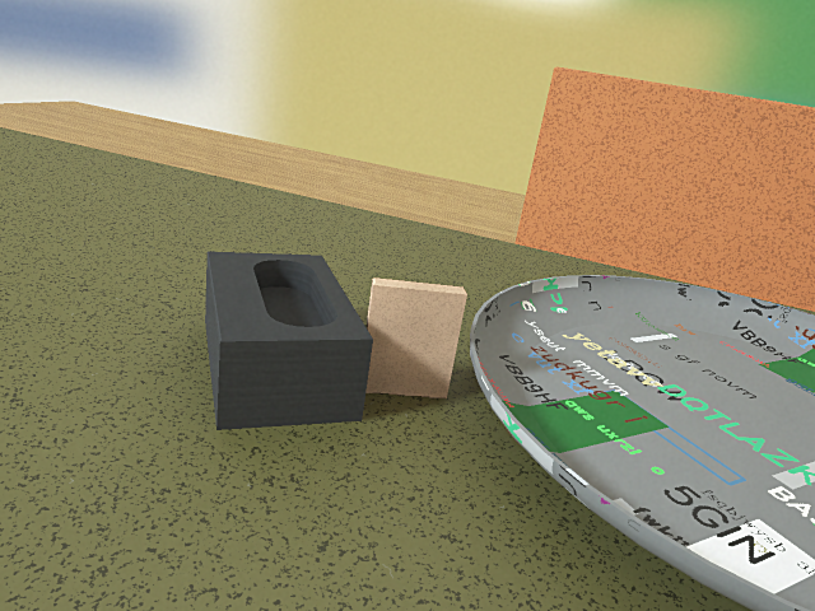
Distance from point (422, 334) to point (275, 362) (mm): 64
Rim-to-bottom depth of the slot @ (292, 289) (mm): 14
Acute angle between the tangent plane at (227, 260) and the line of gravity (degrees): 90
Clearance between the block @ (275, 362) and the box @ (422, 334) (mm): 4
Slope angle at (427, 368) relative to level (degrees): 90
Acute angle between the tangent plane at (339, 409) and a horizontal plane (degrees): 90
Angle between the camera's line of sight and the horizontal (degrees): 22
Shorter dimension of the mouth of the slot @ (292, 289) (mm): 27
